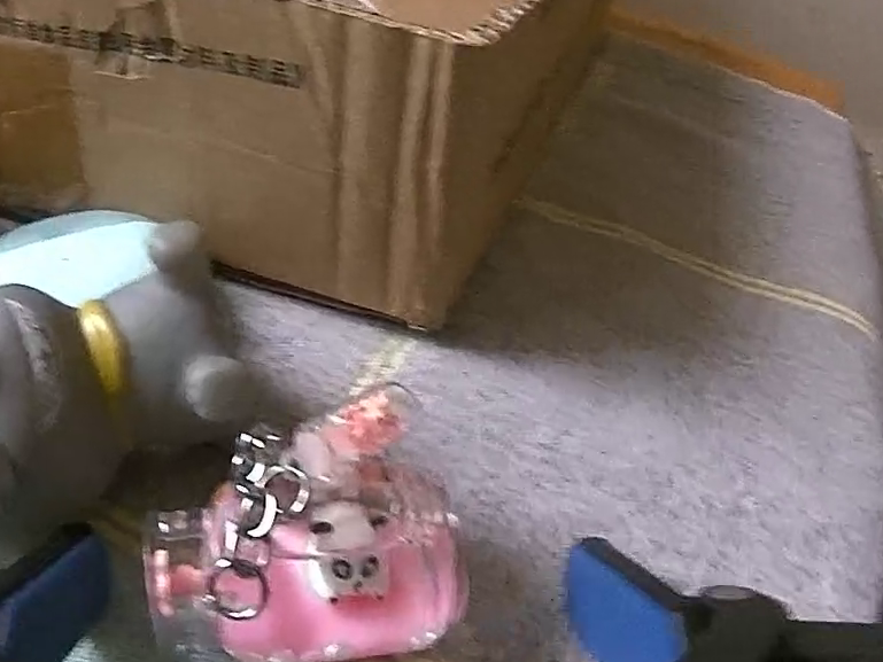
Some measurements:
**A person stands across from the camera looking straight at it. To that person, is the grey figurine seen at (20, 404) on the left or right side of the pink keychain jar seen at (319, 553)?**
Right

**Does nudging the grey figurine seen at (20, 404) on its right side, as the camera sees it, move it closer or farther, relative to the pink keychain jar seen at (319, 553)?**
Farther

